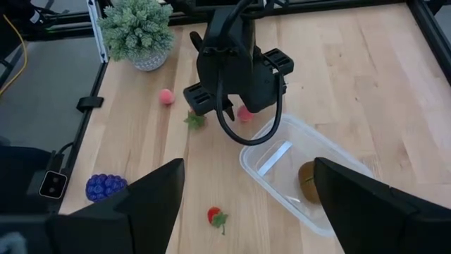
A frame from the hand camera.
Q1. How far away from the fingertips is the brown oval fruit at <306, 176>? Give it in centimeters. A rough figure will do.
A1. 26 cm.

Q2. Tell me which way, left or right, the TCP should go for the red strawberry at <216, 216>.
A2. Left.

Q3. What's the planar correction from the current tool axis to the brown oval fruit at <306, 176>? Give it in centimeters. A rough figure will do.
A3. 11 cm to the right; 13 cm down.

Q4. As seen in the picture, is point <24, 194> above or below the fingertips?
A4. Below.

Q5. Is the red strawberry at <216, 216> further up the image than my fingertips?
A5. No.

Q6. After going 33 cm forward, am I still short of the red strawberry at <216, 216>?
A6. No.

